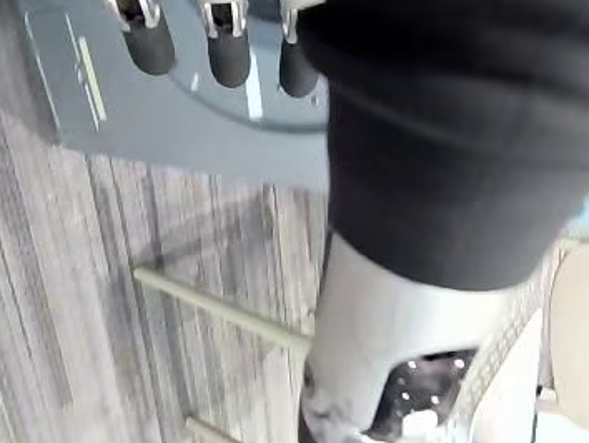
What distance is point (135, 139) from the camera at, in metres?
Approx. 0.544 metres

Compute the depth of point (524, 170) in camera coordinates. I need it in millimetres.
Approx. 63 millimetres

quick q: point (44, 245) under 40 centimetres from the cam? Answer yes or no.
No

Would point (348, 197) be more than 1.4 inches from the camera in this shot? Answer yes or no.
Yes

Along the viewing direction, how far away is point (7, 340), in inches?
Approx. 26.7 inches

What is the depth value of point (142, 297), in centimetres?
Approx. 84.8 centimetres

